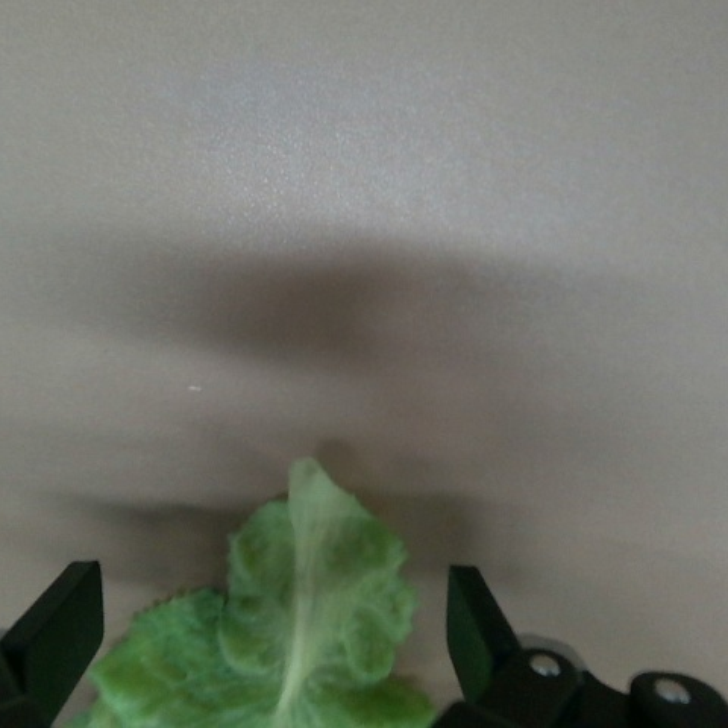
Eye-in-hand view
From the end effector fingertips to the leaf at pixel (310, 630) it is 3.3 cm.
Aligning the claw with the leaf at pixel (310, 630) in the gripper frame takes 0.8 cm right and 2.6 cm down.
